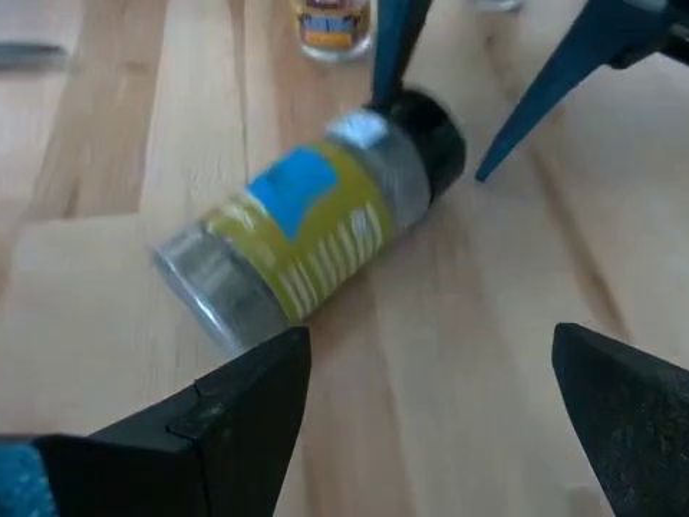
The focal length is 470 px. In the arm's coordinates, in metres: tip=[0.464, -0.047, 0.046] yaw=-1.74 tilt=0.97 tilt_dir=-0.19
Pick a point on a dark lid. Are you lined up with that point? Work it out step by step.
Dark lid: at (412, 109)
Going straight down, the gripper lands at: (413, 410)
Error right in the picture ≈ 0.000 m
Error up in the picture ≈ 0.094 m
Picture right, in the arm's axes = (cos(yaw), sin(yaw)) = (cos(-1.74), sin(-1.74)) = (-0.168, -0.986)
Picture up, in the arm's axes = (-sin(yaw), cos(yaw)) = (0.986, -0.168)
Move = error right * picture right + error up * picture up = 0.000 * (-0.168, -0.986) + 0.094 * (0.986, -0.168) = (0.093, -0.016) m
Target = tip + move = (0.464, -0.047) + (0.093, -0.016) = (0.557, -0.063) m
Length of the move = sqrt(0.093^2 + (-0.016)^2) = 0.094 m
Lined up (within 0.02 m)? 0.094 >= 0.02, so no
